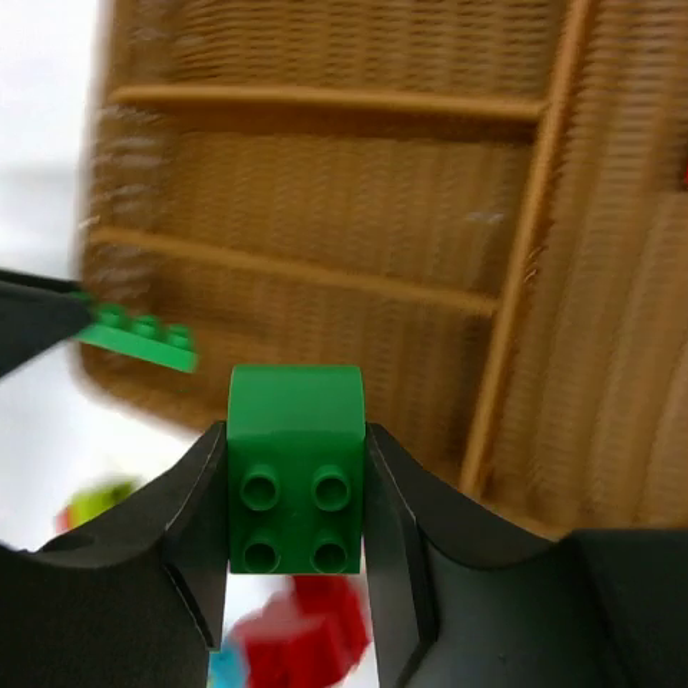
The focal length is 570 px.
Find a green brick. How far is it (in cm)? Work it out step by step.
Position in the image: (294, 423)
Edge pixels: (295, 366), (295, 574)
Apparent span = 574 - 366 = 208 px
Real span: about 4.9 cm
Distance from the camera = focal length * real span / apparent span = 570 * 4.9 / 208 = 13.4 cm
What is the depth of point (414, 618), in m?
0.074
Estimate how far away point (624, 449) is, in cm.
26.5
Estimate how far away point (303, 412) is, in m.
0.128
